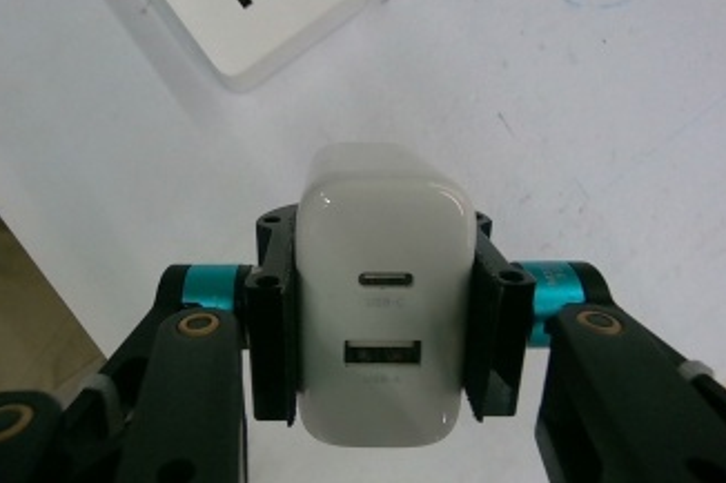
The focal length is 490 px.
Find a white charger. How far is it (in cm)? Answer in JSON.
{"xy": [386, 217], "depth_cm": 8.2}
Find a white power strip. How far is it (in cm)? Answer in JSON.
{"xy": [257, 1], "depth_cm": 21.9}
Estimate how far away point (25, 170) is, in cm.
24.4
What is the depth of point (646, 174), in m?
0.252
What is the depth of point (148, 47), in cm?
24.6
